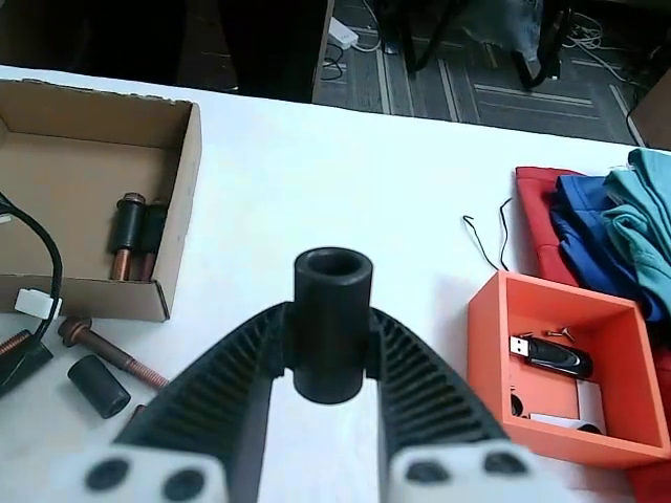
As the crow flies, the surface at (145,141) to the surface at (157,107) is 3.8 centimetres.
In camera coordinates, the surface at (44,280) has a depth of 25.5 centimetres.
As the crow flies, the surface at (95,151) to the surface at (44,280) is 14.4 centimetres.
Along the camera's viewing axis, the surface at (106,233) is 32.7 centimetres out.
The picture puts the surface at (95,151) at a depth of 36.2 centimetres.
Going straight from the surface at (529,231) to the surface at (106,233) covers 32.5 centimetres.
